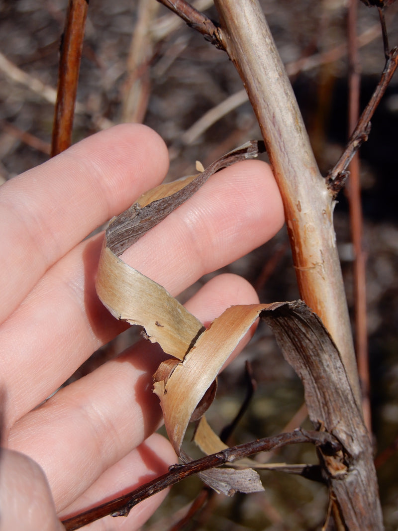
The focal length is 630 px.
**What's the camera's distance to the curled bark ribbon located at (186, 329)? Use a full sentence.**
The curled bark ribbon located at (186, 329) appears at a camera distance of 0.149m.

